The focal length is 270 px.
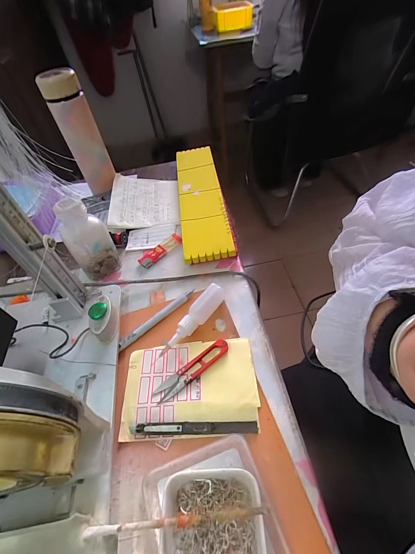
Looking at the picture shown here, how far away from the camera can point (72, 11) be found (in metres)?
1.121

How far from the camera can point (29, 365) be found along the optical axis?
0.341 meters

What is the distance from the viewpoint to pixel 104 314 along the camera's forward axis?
344 millimetres

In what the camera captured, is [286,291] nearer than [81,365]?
No

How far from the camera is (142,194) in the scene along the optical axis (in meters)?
0.565

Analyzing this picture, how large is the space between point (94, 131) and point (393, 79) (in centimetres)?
107.7

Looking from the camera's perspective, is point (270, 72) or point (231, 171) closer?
point (270, 72)

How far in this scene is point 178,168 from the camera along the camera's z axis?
584mm

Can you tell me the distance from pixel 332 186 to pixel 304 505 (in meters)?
1.602

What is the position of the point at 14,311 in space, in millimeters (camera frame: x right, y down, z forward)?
(-286, 51, 406)

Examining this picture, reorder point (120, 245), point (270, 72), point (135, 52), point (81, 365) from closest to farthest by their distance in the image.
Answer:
point (81, 365) → point (120, 245) → point (270, 72) → point (135, 52)

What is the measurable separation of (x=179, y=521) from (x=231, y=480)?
0.054 m

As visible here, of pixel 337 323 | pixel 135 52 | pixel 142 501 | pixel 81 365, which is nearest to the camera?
pixel 337 323

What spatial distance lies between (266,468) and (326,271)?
44.25 inches

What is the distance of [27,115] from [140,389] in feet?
3.964

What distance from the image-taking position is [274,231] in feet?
4.480

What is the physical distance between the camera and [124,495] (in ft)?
0.862

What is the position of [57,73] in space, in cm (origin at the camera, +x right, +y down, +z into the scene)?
(-23.5, -31.9, 43.0)

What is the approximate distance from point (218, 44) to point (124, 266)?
41.09 inches

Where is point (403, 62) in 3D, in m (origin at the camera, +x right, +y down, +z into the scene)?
(0.666, -0.725, 0.929)

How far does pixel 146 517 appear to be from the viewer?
24.8 cm

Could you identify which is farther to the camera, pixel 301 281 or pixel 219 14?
pixel 301 281

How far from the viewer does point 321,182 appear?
1.544 metres
